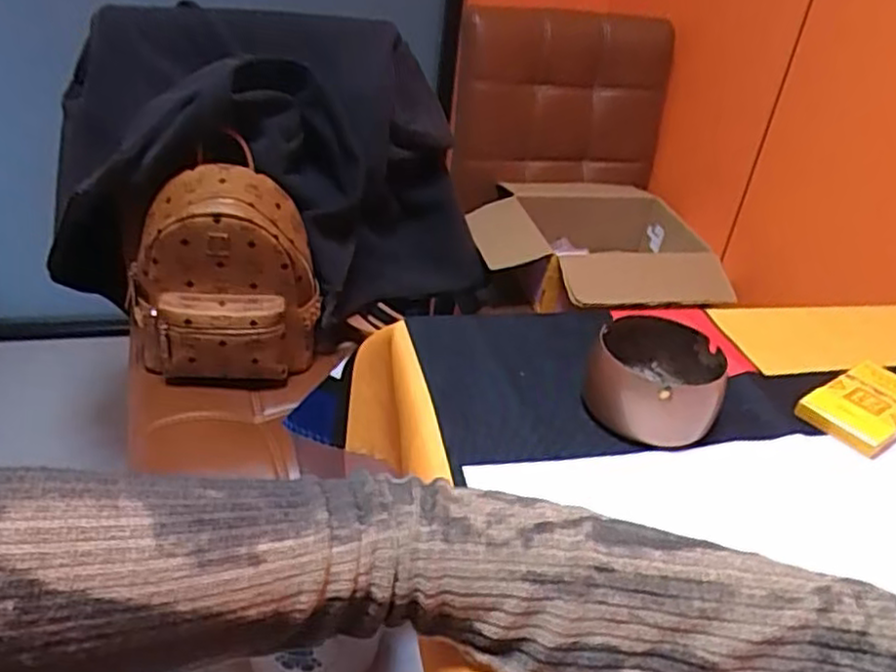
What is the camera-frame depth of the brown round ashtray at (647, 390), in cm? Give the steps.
Opposite edges: (584, 382), (727, 382)
True size across the line of sight ≈ 9.4 cm
Size in pixels = 727 − 584 = 143 px
Focal length ≈ 730 px
Distance from the camera = focal length × true size / size in pixels = 730 × 9.4 / 143 = 48.0 cm
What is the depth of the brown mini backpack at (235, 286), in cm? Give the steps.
Opposite edges: (223, 163), (223, 380)
True size across the line of sight ≈ 26.1 cm
Size in pixels = 380 − 163 = 217 px
Distance from the camera = focal length × true size / size in pixels = 730 × 26.1 / 217 = 87.8 cm
